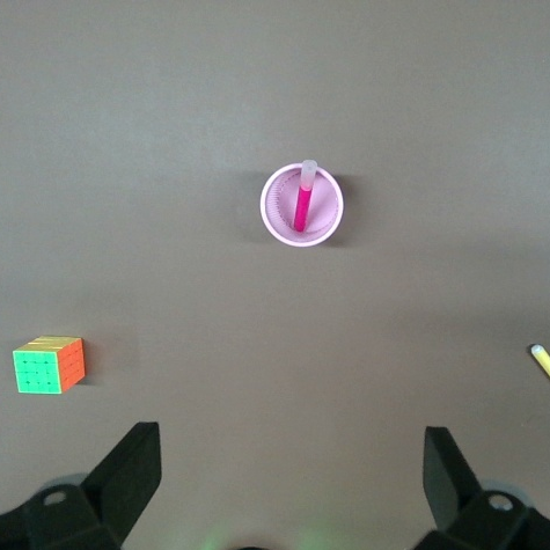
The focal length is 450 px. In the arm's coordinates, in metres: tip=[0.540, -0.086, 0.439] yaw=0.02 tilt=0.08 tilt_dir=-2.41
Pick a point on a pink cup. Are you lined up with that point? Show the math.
Pink cup: at (279, 193)
Spot straight below the gripper: (333, 283)
Offset right in the image ≈ -0.062 m
Offset up in the image ≈ 0.115 m
Image right, in the arm's axes = (cos(yaw), sin(yaw)) = (cos(0.02), sin(0.02)) = (1.000, 0.020)
Image up, in the arm's axes = (-sin(yaw), cos(yaw)) = (-0.020, 1.000)
Move = offset right * image right + offset up * image up = -0.062 * (1.000, 0.020) + 0.115 * (-0.020, 1.000) = (-0.064, 0.114) m
Target = tip + move = (0.540, -0.086) + (-0.064, 0.114) = (0.476, 0.028) m
Length of the move = sqrt((-0.064)^2 + 0.114^2) = 0.131 m
Lined up (within 0.02 m)? 0.131 >= 0.02, so no
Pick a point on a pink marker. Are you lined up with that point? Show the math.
Pink marker: at (308, 167)
Spot straight below the gripper: (333, 283)
Offset right in the image ≈ -0.020 m
Offset up in the image ≈ 0.138 m
Image right, in the arm's axes = (cos(yaw), sin(yaw)) = (cos(0.02), sin(0.02)) = (1.000, 0.020)
Image up, in the arm's axes = (-sin(yaw), cos(yaw)) = (-0.020, 1.000)
Move = offset right * image right + offset up * image up = -0.020 * (1.000, 0.020) + 0.138 * (-0.020, 1.000) = (-0.023, 0.138) m
Target = tip + move = (0.540, -0.086) + (-0.023, 0.138) = (0.517, 0.052) m
Length of the move = sqrt((-0.023)^2 + 0.138^2) = 0.140 m
Lined up (within 0.02 m)? 0.140 >= 0.02, so no
